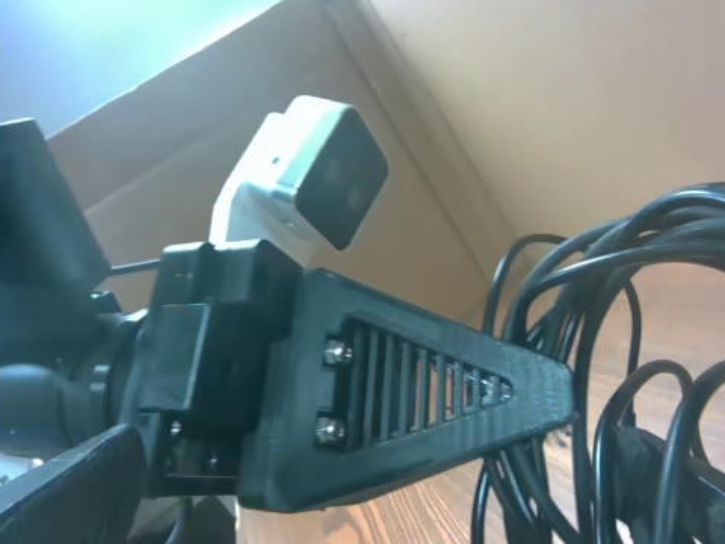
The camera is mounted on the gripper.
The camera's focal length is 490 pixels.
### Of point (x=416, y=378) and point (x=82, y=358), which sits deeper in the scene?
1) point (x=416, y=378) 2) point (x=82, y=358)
2

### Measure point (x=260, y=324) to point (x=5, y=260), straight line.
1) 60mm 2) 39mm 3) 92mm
3

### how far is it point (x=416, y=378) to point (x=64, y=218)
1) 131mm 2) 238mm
1

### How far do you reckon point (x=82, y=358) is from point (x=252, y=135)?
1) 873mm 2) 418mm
1

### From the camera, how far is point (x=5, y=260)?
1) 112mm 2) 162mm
2

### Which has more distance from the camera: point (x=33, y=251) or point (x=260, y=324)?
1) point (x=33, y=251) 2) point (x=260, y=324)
1

